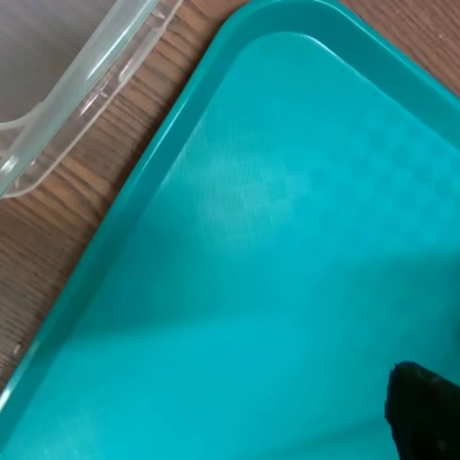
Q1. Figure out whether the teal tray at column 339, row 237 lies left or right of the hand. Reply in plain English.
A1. Compared with the jaws, the teal tray is off to the right.

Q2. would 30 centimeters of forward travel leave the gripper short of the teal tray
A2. No

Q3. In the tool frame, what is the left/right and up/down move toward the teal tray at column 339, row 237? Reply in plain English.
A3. The in-plane displacement from the gripper axis to the teal tray at column 339, row 237 amounts to 8.5 centimeters right and 3.5 centimeters down.

